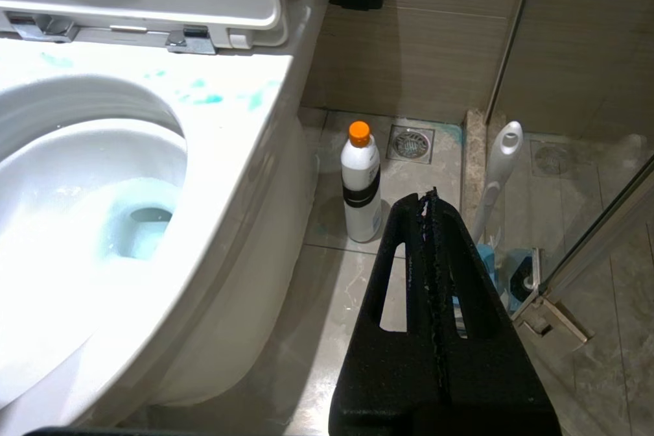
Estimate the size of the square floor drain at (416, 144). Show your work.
Real span ≈ 10.0 cm
Edges: (389, 141), (432, 147)
Apparent span = sqrt((432 - 389)^2 + (147 - 141)^2) = 43 px
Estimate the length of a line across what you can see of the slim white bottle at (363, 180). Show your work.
Real span ≈ 6.1 cm
Edges: (342, 182), (379, 180)
Apparent span = sqrt((379 - 342)^2 + (182 - 180)^2) = 37 px
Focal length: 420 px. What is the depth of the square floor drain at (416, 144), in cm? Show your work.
Distance from the camera = focal length * real span / apparent span = 420 * 10.0 / 43 = 97.7 cm
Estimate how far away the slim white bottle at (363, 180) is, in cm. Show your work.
Distance from the camera = focal length * real span / apparent span = 420 * 6.1 / 37 = 69.2 cm
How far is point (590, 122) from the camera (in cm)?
88.4
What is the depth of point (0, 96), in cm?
45.4
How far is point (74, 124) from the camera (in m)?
0.514
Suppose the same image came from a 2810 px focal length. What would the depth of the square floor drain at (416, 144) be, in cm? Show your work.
Distance from the camera = focal length * real span / apparent span = 2810 * 10.0 / 43 = 653.5 cm
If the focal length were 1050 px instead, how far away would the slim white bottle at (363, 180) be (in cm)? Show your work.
Distance from the camera = focal length * real span / apparent span = 1050 * 6.1 / 37 = 173.1 cm
